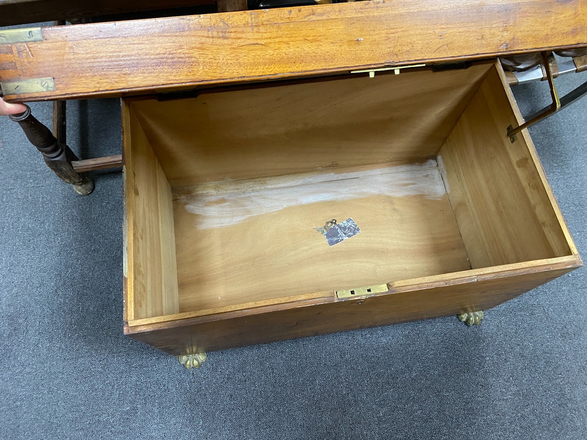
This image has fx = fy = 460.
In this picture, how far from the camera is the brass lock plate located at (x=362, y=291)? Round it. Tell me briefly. The brass lock plate located at (x=362, y=291) sits 84 cm from the camera.
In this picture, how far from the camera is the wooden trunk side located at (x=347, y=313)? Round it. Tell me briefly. The wooden trunk side located at (x=347, y=313) sits 96 cm from the camera.
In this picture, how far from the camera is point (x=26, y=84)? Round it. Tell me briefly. Point (x=26, y=84) sits 83 cm from the camera.
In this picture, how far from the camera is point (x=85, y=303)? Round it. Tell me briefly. Point (x=85, y=303) sits 124 cm from the camera.
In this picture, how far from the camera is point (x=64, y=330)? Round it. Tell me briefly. Point (x=64, y=330) sits 122 cm from the camera.
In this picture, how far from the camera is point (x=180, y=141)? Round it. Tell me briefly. Point (x=180, y=141) sits 112 cm from the camera.
